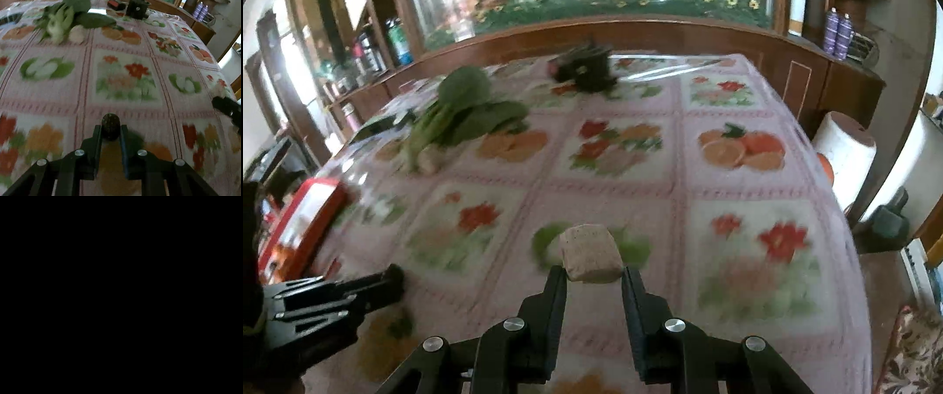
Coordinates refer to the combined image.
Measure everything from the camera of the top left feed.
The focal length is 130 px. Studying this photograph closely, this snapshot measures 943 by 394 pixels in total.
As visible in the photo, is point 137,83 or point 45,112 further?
point 137,83

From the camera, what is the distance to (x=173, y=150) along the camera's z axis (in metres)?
0.137

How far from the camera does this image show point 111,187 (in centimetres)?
10.0

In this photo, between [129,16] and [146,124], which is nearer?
[146,124]

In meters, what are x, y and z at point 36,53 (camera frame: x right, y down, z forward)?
(-0.135, -0.072, 0.158)

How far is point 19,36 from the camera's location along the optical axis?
173 mm

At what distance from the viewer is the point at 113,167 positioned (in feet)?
0.365

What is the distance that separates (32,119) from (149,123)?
0.137m

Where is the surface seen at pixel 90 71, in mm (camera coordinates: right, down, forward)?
(-41, -37, 166)

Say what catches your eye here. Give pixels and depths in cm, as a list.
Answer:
- small dark brown oval fruit (110, 126): 11.5 cm
- pale root (76, 35): 17.6 cm
- flowered tablecloth (124, 82): 17.0 cm

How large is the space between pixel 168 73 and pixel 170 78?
1.1cm

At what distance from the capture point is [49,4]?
275 mm

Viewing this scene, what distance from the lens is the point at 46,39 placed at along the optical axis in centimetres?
18.0

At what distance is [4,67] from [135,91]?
210 millimetres

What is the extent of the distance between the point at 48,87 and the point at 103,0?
41.0 centimetres

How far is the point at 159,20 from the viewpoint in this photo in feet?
1.168

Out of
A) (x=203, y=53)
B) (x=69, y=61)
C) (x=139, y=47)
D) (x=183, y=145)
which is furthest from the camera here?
(x=203, y=53)

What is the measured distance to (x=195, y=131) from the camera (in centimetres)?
16.1
